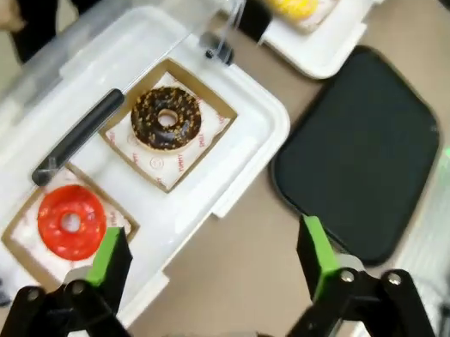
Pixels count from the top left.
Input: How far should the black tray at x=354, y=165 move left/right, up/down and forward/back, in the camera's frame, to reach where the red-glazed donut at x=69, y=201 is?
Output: 40.3 centimetres to the left, then 3.5 centimetres down, then 8.0 centimetres back
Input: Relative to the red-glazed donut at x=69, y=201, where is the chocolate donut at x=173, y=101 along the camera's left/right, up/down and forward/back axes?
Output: 12.5 centimetres to the right, then 12.6 centimetres up, then 5.0 centimetres forward
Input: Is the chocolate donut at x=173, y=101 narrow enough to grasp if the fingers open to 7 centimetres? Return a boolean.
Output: false
